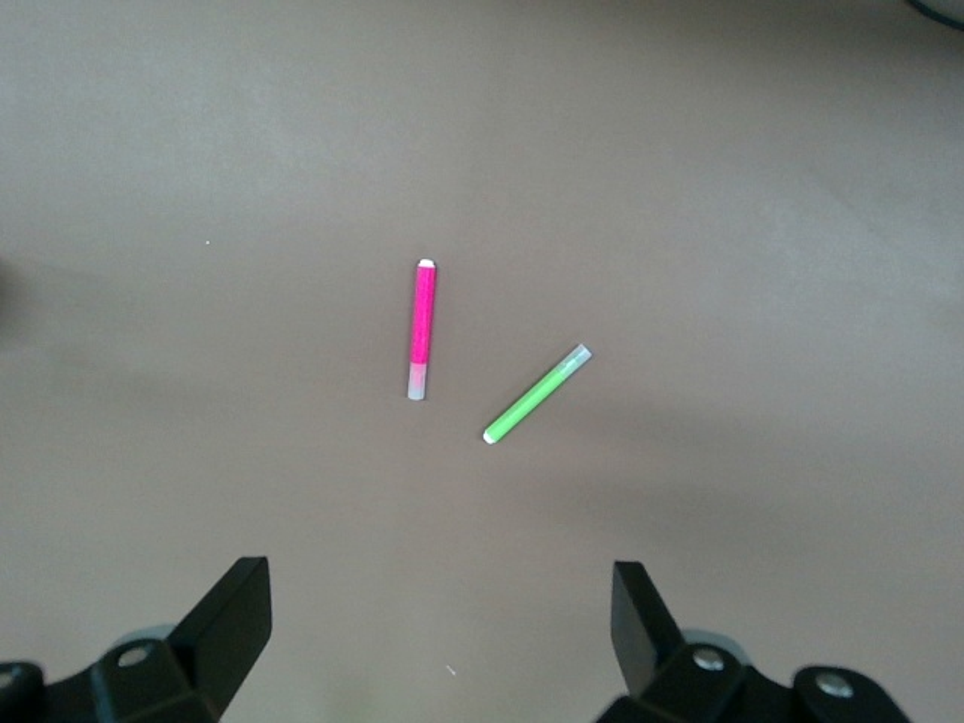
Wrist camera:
Query: If the gripper moved a little to the right in this view, would it get closer to the magenta pink pen at <422, 333>?
Result: no
Query: Would it be wrong to say the gripper is to the right of the lime green pen at <538, 395> in the wrist camera image?
Result: yes
